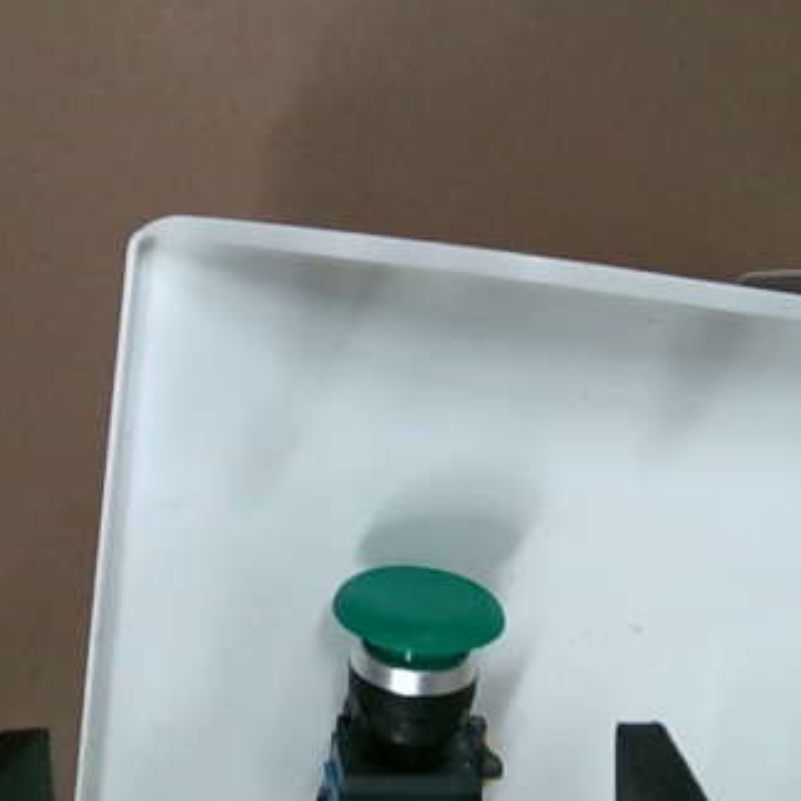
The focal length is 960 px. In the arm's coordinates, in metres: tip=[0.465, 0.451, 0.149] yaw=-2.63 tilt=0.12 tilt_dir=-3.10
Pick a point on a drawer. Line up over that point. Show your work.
Drawer: pixel (218, 540)
Going straight down, the gripper lands at: (318, 596)
Offset right in the picture: about -0.023 m
Offset up in the picture: about 0.015 m
Picture right, in the arm's axes = (cos(yaw), sin(yaw)) = (cos(-2.63), sin(-2.63)) = (-0.872, -0.490)
Picture up, in the arm's axes = (-sin(yaw), cos(yaw)) = (0.490, -0.872)
Move = offset right * picture right + offset up * picture up = -0.023 * (-0.872, -0.490) + 0.015 * (0.490, -0.872) = (0.027, -0.002) m
New position = tip + move = (0.465, 0.451) + (0.027, -0.002) = (0.492, 0.449) m
Length of the move = sqrt(0.027^2 + (-0.002)^2) = 0.027 m
Already lined up (within 0.02 m)? 0.027 >= 0.02, so no
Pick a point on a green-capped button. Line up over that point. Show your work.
Green-capped button: pixel (416, 750)
Going straight down, the gripper lands at: (318, 596)
Offset right in the picture: about 0.019 m
Offset up in the picture: about -0.027 m
Picture right, in the arm's axes = (cos(yaw), sin(yaw)) = (cos(-2.63), sin(-2.63)) = (-0.872, -0.490)
Picture up, in the arm's axes = (-sin(yaw), cos(yaw)) = (0.490, -0.872)
Move = offset right * picture right + offset up * picture up = 0.019 * (-0.872, -0.490) + (-0.027) * (0.490, -0.872) = (-0.030, 0.014) m
New position = tip + move = (0.465, 0.451) + (-0.030, 0.014) = (0.435, 0.465) m
Length of the move = sqrt((-0.030)^2 + 0.014^2) = 0.033 m
Already lined up (within 0.02 m)? 0.033 >= 0.02, so no
